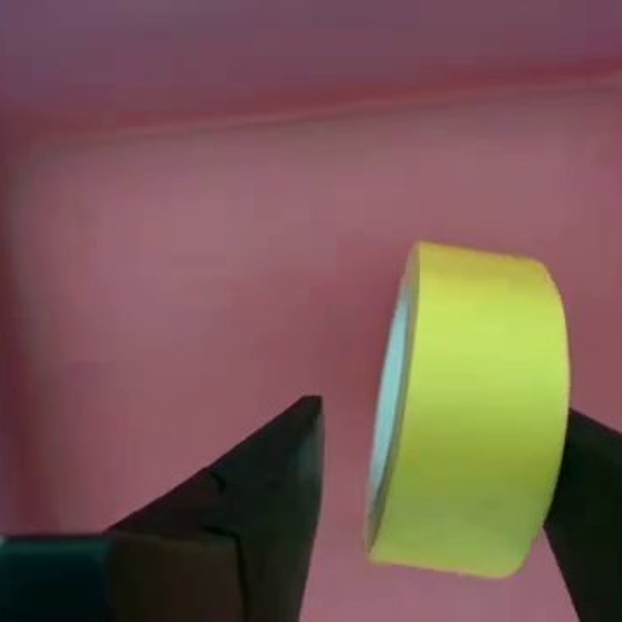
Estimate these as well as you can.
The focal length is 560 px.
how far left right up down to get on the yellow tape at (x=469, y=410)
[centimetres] 0.4 cm to the right / 1.5 cm up
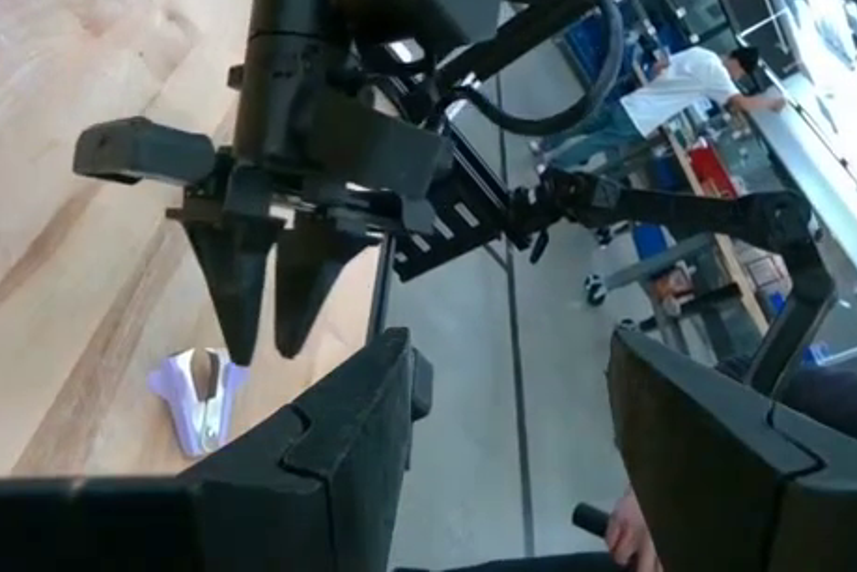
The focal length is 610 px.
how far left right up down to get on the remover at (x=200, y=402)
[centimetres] 14.1 cm to the left / 13.1 cm down
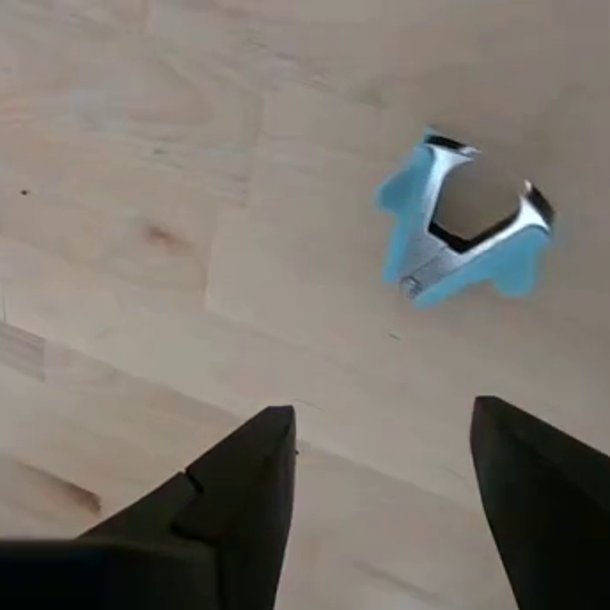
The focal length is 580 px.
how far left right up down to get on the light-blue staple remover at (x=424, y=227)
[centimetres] 1.7 cm to the right / 2.3 cm up
